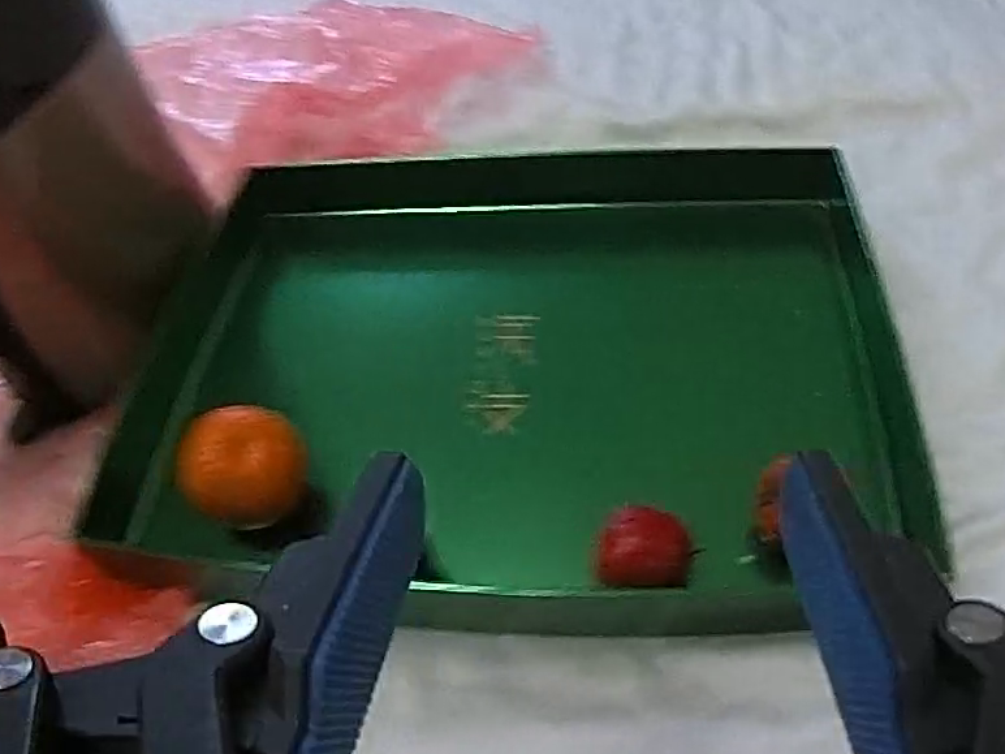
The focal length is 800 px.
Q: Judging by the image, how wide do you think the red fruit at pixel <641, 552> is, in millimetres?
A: 30
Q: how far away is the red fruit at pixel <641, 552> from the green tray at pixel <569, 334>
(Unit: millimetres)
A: 120
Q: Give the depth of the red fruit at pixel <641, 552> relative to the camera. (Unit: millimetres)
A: 228
